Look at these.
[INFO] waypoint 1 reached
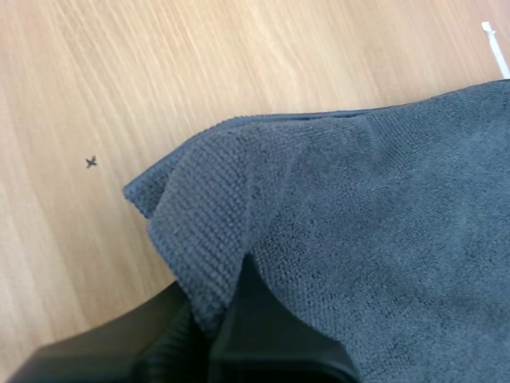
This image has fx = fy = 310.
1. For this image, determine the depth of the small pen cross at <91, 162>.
Roughly 13.0 cm.
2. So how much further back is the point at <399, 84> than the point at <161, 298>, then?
Roughly 13.2 cm.
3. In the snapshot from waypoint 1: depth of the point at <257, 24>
Roughly 17.9 cm.
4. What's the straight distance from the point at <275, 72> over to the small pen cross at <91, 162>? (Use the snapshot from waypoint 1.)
Roughly 10.8 cm.
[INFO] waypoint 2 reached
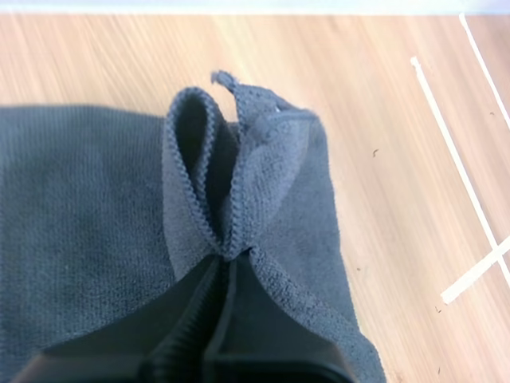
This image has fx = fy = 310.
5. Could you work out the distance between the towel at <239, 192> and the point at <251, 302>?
Roughly 4.9 cm.
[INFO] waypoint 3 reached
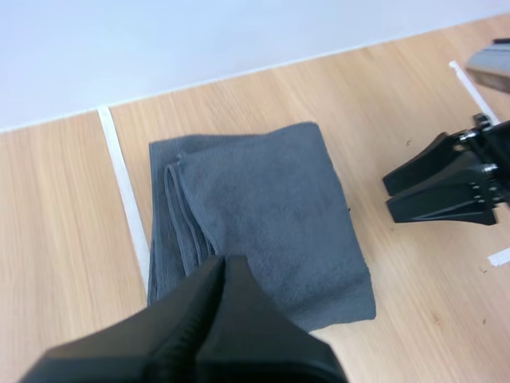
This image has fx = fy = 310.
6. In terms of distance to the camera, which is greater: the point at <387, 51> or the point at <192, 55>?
The point at <387, 51>.
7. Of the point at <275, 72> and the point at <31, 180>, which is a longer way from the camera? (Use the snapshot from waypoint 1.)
The point at <275, 72>.
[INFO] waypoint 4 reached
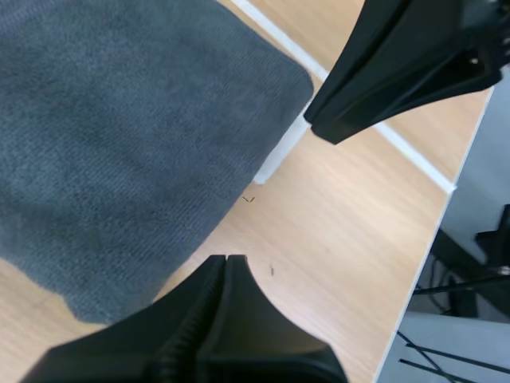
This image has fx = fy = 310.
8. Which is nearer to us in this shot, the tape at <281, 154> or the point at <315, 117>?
The point at <315, 117>.
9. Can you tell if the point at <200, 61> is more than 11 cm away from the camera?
Yes.
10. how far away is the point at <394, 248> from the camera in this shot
Roughly 24.8 cm.
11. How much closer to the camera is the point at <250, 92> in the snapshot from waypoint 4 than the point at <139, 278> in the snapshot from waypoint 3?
7.3 cm.
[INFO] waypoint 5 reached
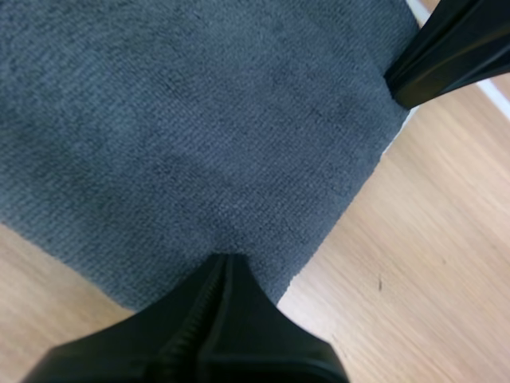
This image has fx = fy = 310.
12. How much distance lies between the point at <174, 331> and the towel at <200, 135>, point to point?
Roughly 7.6 cm.
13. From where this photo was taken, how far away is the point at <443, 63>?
Roughly 13.4 cm.
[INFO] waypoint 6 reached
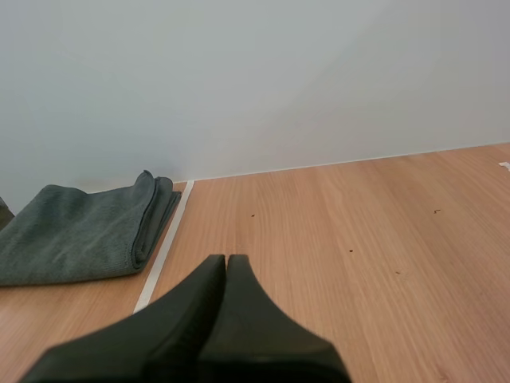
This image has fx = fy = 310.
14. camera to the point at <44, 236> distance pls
Roughly 36.8 cm.
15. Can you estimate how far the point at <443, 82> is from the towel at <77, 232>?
Roughly 51.4 cm.
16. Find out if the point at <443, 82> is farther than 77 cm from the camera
No.
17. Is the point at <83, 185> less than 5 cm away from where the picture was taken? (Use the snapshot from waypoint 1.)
No.
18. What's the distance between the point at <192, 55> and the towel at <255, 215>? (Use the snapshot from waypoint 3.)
Roughly 17.7 cm.
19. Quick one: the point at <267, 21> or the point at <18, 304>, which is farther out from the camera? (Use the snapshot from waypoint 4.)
The point at <267, 21>.
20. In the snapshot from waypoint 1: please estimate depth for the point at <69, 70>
Roughly 13.4 cm.
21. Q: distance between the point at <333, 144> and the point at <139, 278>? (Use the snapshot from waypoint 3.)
Roughly 24.5 cm.
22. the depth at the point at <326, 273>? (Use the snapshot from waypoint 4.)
Roughly 22.1 cm.
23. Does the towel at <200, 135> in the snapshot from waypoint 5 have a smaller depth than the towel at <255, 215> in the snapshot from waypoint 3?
Yes.
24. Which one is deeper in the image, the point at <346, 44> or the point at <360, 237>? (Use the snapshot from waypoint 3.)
The point at <346, 44>.
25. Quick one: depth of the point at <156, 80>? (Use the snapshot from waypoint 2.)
Roughly 22.0 cm.
